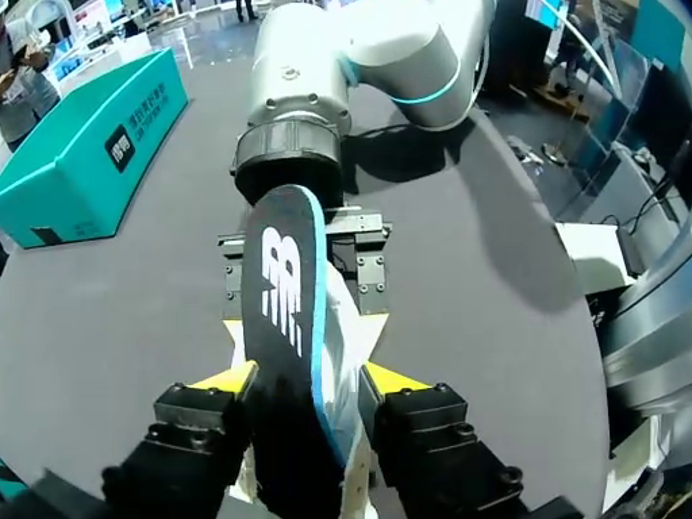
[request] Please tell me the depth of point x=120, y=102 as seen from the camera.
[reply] About 26.2cm.
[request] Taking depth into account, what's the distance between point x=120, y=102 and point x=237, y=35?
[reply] About 446.7cm.
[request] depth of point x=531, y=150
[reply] About 167.7cm.
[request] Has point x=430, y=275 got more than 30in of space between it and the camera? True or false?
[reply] False.
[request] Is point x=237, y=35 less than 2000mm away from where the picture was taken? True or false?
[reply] False.
